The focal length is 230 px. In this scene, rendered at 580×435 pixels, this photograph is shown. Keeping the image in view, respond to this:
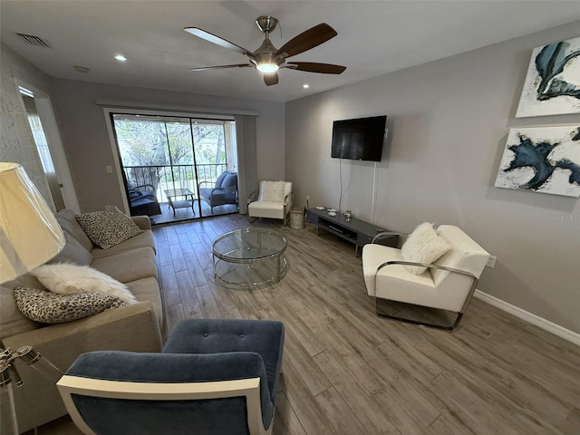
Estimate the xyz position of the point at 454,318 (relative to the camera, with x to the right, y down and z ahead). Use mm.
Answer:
(1558, 957, 2146)

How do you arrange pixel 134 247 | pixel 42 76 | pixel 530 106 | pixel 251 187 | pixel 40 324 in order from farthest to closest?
pixel 251 187 > pixel 42 76 > pixel 134 247 > pixel 530 106 > pixel 40 324

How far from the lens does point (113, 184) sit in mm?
3949

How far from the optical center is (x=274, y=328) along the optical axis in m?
1.36

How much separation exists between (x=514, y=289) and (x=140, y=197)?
5614 mm

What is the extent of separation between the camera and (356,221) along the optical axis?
360cm

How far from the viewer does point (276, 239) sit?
3.23 meters

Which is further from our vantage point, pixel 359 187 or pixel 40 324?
pixel 359 187

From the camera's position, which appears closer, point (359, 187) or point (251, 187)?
point (359, 187)

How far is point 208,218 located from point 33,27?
11.4ft

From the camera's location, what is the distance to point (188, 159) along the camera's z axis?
185 inches

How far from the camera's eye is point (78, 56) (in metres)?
2.51

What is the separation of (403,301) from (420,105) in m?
2.26

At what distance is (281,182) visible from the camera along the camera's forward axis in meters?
4.72

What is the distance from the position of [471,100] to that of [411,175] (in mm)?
934

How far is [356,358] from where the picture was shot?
5.63 ft

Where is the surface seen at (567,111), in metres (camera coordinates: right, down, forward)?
(2.14, -0.81, 1.75)

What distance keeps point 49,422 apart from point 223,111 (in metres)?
4.49

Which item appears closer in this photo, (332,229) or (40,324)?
(40,324)

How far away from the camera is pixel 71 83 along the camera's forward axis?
337 cm

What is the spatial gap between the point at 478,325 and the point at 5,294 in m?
3.29

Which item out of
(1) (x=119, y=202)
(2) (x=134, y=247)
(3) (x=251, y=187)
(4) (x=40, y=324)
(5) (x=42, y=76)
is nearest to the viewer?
(4) (x=40, y=324)

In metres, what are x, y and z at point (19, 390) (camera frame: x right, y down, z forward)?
(-1.31, 0.83, 1.10)
